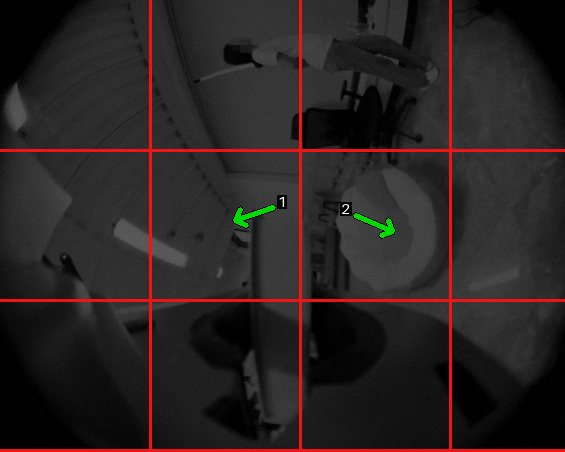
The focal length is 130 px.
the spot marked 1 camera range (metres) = 3.23
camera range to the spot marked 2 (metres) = 0.77
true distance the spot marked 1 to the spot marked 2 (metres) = 3.19
